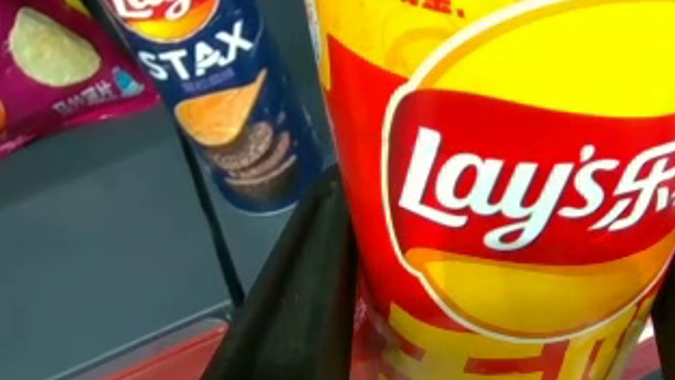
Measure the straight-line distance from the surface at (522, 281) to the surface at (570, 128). 2.2 centimetres
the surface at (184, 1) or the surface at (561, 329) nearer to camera the surface at (561, 329)
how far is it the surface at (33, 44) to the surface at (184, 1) 18.2 centimetres
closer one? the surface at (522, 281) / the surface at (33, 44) the surface at (522, 281)
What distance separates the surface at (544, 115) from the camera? 6.7 centimetres
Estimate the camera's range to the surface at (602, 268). 8.0 centimetres
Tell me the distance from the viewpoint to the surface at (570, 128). 6.7 centimetres
